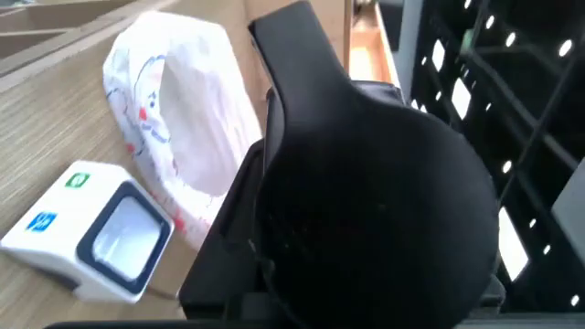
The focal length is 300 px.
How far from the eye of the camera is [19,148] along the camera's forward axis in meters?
0.247

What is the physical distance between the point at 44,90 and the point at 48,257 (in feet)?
0.482

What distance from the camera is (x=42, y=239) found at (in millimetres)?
234

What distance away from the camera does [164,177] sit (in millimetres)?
351

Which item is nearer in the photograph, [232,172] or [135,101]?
[135,101]

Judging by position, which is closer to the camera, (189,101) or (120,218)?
(120,218)

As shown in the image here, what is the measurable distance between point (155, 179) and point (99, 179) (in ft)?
0.341

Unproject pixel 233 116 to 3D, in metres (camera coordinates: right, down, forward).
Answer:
(-0.097, -0.079, 0.495)

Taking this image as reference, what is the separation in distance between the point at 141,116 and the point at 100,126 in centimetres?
5.0

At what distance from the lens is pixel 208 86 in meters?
0.453

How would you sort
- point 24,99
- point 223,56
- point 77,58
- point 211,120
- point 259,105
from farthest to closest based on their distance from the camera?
point 259,105 → point 211,120 → point 223,56 → point 77,58 → point 24,99

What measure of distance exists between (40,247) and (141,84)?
0.579 ft

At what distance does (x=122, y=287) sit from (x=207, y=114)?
0.292 meters

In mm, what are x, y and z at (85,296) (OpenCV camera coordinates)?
(-210, 135, 300)

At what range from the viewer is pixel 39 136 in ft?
0.862

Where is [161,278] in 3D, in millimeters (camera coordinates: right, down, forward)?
(-203, 177, 459)

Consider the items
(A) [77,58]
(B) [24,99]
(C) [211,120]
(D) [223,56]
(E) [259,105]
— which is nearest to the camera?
(B) [24,99]

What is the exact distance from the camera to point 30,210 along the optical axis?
0.248 m

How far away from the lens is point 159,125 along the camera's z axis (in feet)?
1.059

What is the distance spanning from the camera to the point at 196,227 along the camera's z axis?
1.370ft

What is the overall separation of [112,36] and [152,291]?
351 millimetres

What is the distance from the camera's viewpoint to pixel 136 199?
30.2cm

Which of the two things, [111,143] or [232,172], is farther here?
[232,172]
